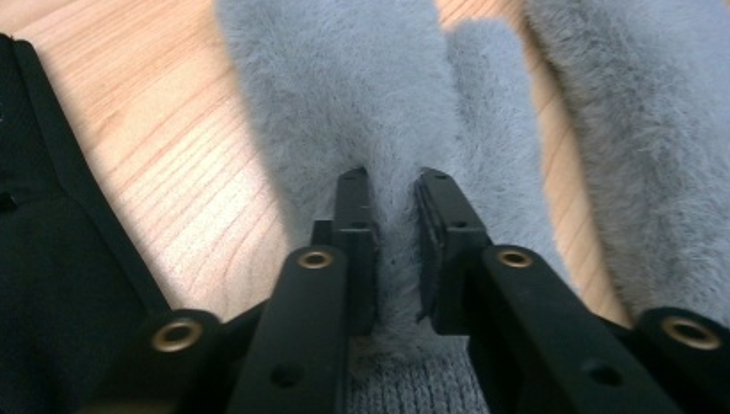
If I drew a straight line from the black glove at (52, 253) to pixel (448, 130), how long would it be? Report lengths in inches. Round it.
5

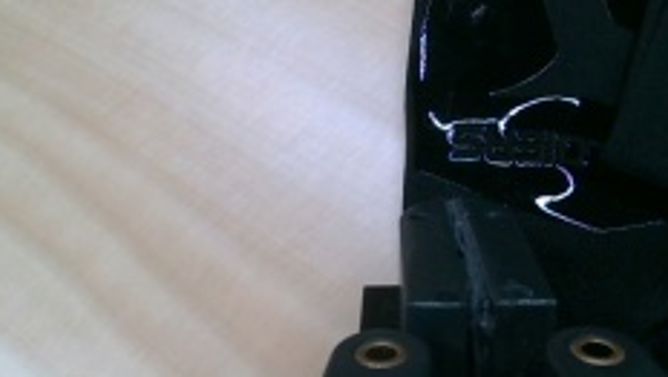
If I drew a straight line from pixel (660, 90) to pixel (202, 64), how long would it be? Report lengths in inches. Round it.
4

